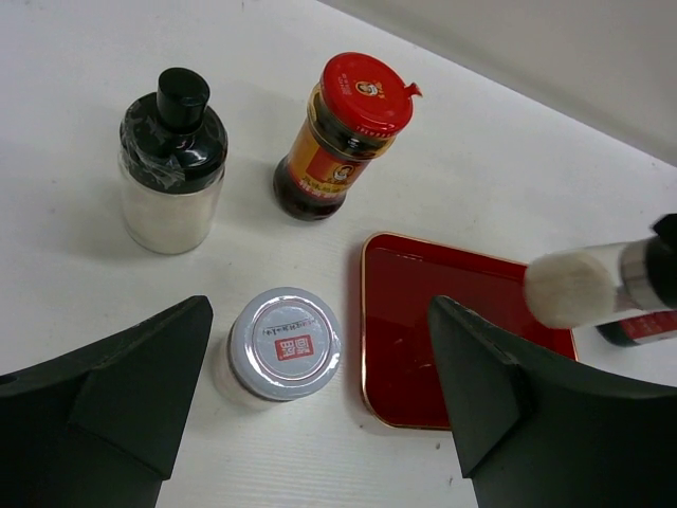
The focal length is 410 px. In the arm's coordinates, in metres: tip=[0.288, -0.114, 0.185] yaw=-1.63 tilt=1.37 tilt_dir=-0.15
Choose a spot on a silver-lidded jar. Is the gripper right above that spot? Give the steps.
Silver-lidded jar: pixel (284, 344)
Where the gripper would land: (259, 355)
Error right in the image ≈ 0.013 m
Error up in the image ≈ 0.008 m
Image right, in the arm's axes = (cos(yaw), sin(yaw)) = (cos(-1.63), sin(-1.63)) = (-0.059, -0.998)
Image up, in the arm's axes = (-sin(yaw), cos(yaw)) = (0.998, -0.059)
Move = error right * image right + error up * image up = 0.013 * (-0.059, -0.998) + 0.008 * (0.998, -0.059) = (0.007, -0.013) m
Goal = tip + move = (0.288, -0.114) + (0.007, -0.013) = (0.295, -0.127) m
Distance to move = sqrt(0.007^2 + (-0.013)^2) = 0.015 m
Lined up (within 0.02 m)? 0.015 < 0.02, so yes
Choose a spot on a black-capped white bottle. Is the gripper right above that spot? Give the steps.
Black-capped white bottle: pixel (171, 160)
Where the gripper would land: (259, 355)
Error right in the image ≈ -0.062 m
Error up in the image ≈ 0.096 m
Image right, in the arm's axes = (cos(yaw), sin(yaw)) = (cos(-1.63), sin(-1.63)) = (-0.059, -0.998)
Image up, in the arm's axes = (-sin(yaw), cos(yaw)) = (0.998, -0.059)
Move = error right * image right + error up * image up = -0.062 * (-0.059, -0.998) + 0.096 * (0.998, -0.059) = (0.099, 0.056) m
Goal = tip + move = (0.288, -0.114) + (0.099, 0.056) = (0.387, -0.058) m
Distance to move = sqrt(0.099^2 + 0.056^2) = 0.114 m
Lined up (within 0.02 m)? 0.114 >= 0.02, so no
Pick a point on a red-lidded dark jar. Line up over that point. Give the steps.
Red-lidded dark jar: pixel (339, 139)
Where the gripper would land: (259, 355)
Error right in the image ≈ 0.036 m
Error up in the image ≈ 0.142 m
Image right, in the arm's axes = (cos(yaw), sin(yaw)) = (cos(-1.63), sin(-1.63)) = (-0.059, -0.998)
Image up, in the arm's axes = (-sin(yaw), cos(yaw)) = (0.998, -0.059)
Move = error right * image right + error up * image up = 0.036 * (-0.059, -0.998) + 0.142 * (0.998, -0.059) = (0.140, -0.044) m
Goal = tip + move = (0.288, -0.114) + (0.140, -0.044) = (0.428, -0.158) m
Distance to move = sqrt(0.140^2 + (-0.044)^2) = 0.147 m
Lined up before the move (within 0.02 m)? 0.147 >= 0.02, so no
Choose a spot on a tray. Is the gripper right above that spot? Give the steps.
Tray: pixel (400, 334)
Where the gripper would land: (259, 355)
Error right in the image ≈ 0.144 m
Error up in the image ≈ 0.053 m
Image right, in the arm's axes = (cos(yaw), sin(yaw)) = (cos(-1.63), sin(-1.63)) = (-0.059, -0.998)
Image up, in the arm's axes = (-sin(yaw), cos(yaw)) = (0.998, -0.059)
Move = error right * image right + error up * image up = 0.144 * (-0.059, -0.998) + 0.053 * (0.998, -0.059) = (0.044, -0.147) m
Goal = tip + move = (0.288, -0.114) + (0.044, -0.147) = (0.332, -0.261) m
Distance to move = sqrt(0.044^2 + (-0.147)^2) = 0.153 m
Lined up (within 0.02 m)? 0.153 >= 0.02, so no
